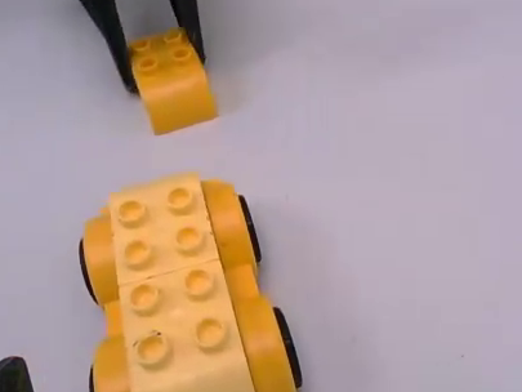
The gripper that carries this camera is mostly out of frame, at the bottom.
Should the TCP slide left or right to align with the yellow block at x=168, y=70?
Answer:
left
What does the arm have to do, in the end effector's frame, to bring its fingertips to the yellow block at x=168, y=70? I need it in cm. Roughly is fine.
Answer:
5 centimeters left; 2 centimeters up; 17 centimeters forward
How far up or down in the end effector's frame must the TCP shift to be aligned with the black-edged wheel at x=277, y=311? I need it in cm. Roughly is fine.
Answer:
3 centimeters down
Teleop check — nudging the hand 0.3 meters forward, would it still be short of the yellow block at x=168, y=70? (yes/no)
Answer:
no
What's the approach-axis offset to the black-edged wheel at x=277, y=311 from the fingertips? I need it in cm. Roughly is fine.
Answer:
6 centimeters
